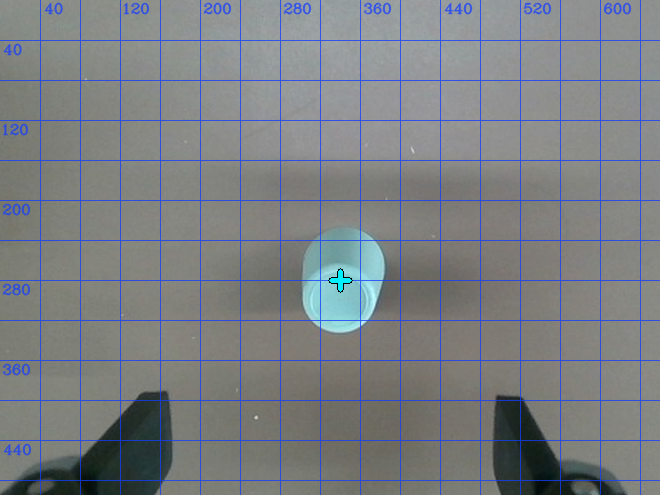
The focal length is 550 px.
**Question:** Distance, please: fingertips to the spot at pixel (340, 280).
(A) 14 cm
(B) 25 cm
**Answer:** (B)

